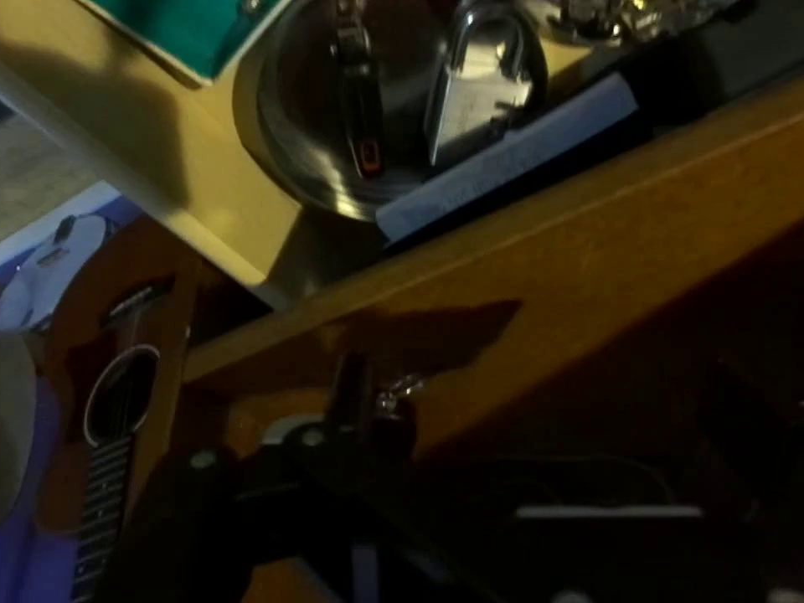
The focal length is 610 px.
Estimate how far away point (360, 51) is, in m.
0.242
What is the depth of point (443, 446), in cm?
31.3
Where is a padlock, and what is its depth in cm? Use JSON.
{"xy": [481, 93], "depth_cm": 27.2}
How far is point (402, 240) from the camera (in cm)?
27.5
